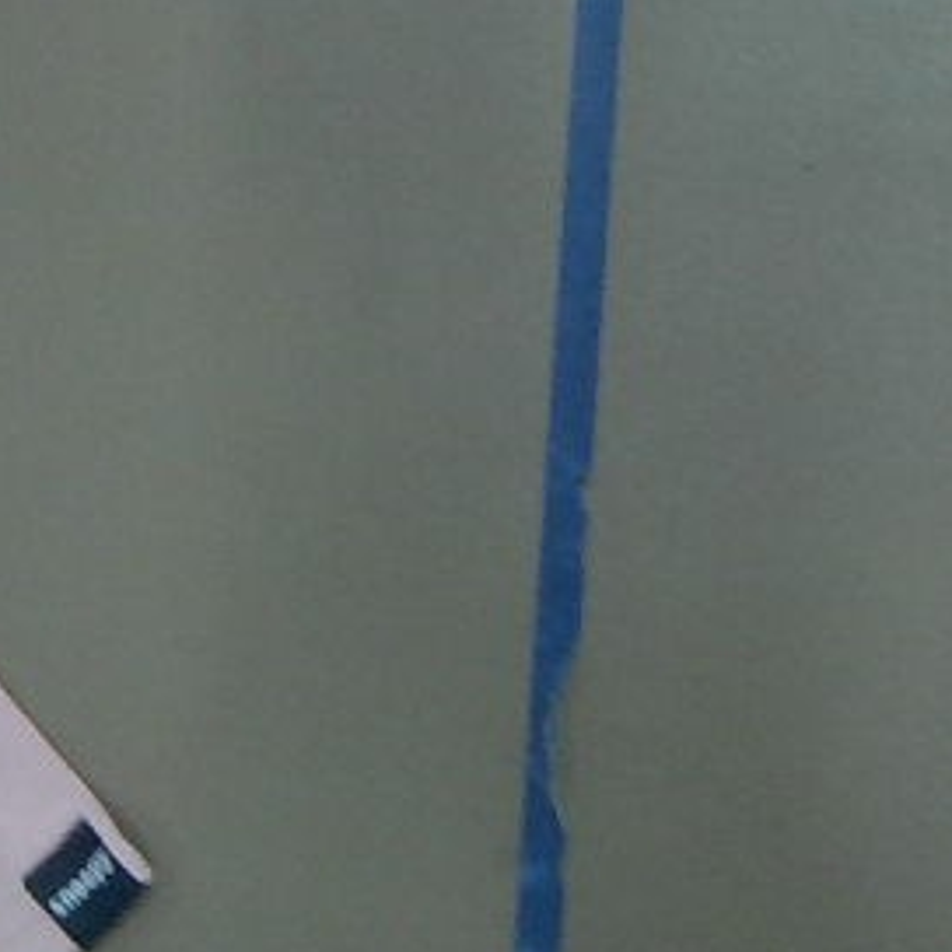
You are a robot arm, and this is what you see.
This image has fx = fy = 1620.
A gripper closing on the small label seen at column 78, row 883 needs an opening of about 19mm.
